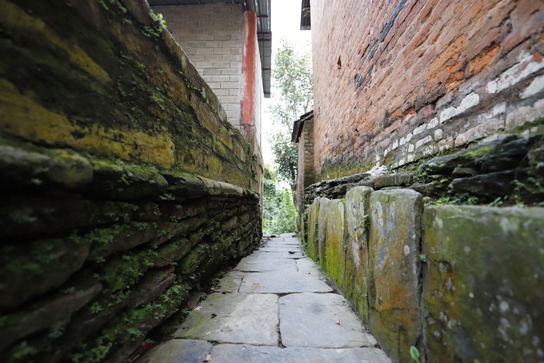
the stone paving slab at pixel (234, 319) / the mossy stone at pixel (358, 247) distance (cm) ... 64
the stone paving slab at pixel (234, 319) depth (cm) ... 127
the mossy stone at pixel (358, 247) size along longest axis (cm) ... 61
